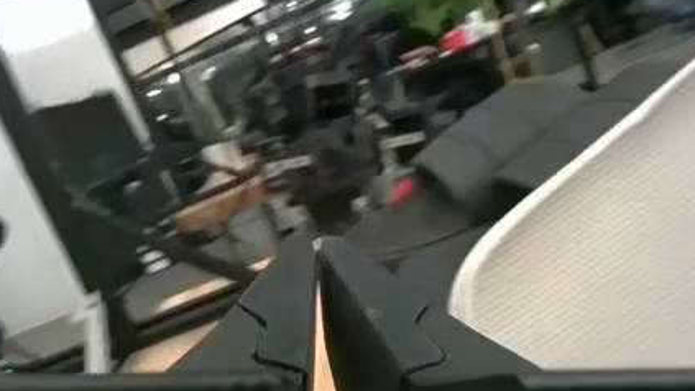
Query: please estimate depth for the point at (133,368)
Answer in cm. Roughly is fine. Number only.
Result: 69
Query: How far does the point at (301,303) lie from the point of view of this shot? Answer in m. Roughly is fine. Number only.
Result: 0.08
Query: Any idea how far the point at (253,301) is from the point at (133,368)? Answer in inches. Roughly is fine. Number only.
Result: 28
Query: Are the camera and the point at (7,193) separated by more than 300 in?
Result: no
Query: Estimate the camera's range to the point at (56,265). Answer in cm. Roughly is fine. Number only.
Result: 393
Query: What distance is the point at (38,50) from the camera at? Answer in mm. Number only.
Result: 3572
